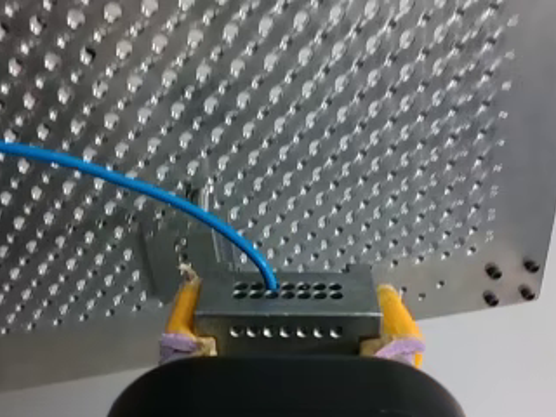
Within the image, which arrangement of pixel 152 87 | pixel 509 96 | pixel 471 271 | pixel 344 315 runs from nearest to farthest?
pixel 344 315, pixel 152 87, pixel 509 96, pixel 471 271

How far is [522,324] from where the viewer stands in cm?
92.5

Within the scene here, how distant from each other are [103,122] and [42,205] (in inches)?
2.91

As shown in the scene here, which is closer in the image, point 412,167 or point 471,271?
point 412,167

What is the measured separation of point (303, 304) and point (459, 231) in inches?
11.83

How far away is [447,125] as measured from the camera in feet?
1.114

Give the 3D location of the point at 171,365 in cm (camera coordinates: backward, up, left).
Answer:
(-8.2, -2.5, 1.7)

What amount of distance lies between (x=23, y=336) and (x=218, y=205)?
0.189 m

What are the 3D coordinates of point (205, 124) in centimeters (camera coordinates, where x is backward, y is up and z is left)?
(-32.2, 5.2, 4.4)

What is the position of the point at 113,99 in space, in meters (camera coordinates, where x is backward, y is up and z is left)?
(-0.309, 0.063, 0.096)

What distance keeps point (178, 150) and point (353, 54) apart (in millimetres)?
121

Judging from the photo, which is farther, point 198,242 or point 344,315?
point 198,242

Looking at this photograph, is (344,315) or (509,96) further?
(509,96)

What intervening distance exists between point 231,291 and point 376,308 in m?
0.033

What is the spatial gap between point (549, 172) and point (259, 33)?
22.4 cm

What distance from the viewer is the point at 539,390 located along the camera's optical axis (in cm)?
83.0

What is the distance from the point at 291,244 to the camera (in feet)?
1.240

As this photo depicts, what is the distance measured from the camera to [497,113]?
1.109ft

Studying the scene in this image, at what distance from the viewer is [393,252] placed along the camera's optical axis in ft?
1.286

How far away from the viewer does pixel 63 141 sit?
12.63 inches

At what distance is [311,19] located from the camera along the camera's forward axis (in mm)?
296

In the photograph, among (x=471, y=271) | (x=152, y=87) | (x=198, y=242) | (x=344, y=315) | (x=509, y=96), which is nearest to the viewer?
(x=344, y=315)

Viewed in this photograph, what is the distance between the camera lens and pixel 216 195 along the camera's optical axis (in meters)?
0.350
